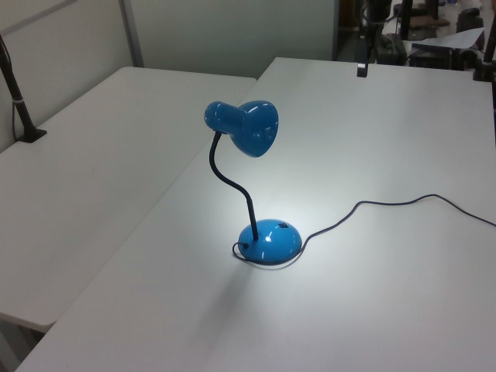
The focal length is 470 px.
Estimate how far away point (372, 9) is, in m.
0.944
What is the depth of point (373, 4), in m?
0.936
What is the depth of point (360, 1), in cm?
94.6
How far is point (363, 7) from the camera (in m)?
0.949
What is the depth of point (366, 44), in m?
0.960
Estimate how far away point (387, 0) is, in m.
0.939
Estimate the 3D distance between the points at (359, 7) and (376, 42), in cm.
11.9
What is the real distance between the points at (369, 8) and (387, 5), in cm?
3.9
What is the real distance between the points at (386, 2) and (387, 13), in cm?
2.5
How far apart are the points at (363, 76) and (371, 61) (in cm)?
8.1
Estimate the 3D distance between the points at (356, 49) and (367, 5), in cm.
8.7
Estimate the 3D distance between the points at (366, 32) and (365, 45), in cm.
3.4
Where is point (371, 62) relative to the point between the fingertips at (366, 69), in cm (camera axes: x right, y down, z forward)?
1.8, -2.1, 2.1
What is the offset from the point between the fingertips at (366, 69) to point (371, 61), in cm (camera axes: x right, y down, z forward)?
1.7, -2.3, 2.0
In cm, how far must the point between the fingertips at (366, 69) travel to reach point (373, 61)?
3.5
